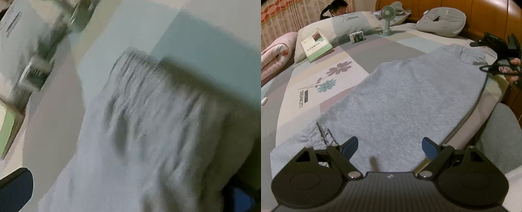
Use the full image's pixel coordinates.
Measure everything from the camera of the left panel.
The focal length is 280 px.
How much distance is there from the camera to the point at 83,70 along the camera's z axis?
1.529 feet

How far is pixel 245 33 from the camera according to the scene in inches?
6.88

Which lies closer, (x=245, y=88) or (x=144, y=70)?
(x=245, y=88)

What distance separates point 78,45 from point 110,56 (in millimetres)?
214

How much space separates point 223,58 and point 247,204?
0.12 m

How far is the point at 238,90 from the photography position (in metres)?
0.16

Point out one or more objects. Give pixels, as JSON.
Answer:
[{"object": "grey garment", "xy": [150, 136]}]

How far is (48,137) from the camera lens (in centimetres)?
46.9

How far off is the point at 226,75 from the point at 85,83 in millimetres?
282

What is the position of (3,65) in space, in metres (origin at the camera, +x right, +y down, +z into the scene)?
(-0.407, -0.129, 0.809)

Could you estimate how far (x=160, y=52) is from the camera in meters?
0.27

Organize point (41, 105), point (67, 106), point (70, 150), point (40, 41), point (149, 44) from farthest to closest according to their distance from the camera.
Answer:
point (40, 41)
point (41, 105)
point (67, 106)
point (70, 150)
point (149, 44)

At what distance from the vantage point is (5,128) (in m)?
0.79

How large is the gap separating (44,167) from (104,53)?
0.20 meters

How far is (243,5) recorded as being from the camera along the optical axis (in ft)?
0.61

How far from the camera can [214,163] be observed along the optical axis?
0.12 metres

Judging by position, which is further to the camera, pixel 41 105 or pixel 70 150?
pixel 41 105

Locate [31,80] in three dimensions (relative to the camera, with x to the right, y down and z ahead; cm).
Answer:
(-26.3, -7.0, 70.0)
